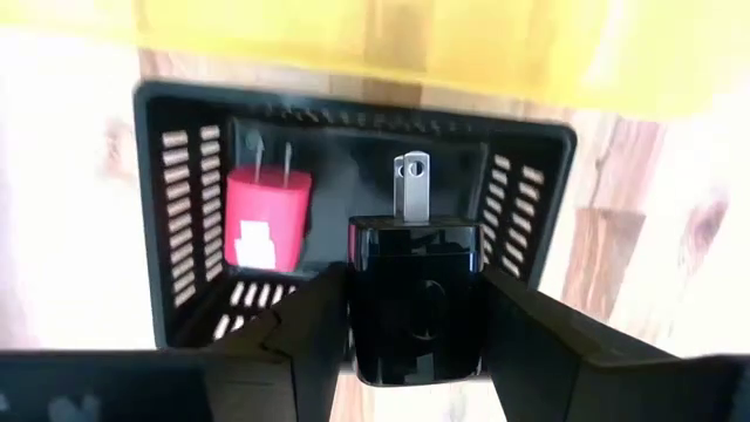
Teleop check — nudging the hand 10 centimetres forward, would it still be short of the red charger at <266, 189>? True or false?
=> False.
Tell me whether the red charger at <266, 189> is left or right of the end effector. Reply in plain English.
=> Compared with the jaws, the red charger at <266, 189> is off to the left.
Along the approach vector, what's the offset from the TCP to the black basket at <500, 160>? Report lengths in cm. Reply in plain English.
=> In the gripper's forward direction, the gap from the tips to the black basket at <500, 160> measures 7.9 centimetres.
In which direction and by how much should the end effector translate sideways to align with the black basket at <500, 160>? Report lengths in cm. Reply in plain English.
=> Taken left-right from the claw, the black basket at <500, 160> is located 4.7 centimetres to the right.
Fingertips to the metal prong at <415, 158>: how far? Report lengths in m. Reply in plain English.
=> Right now, the metal prong at <415, 158> is 0.036 metres from the gripper tips.
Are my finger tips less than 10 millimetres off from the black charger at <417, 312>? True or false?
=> False.
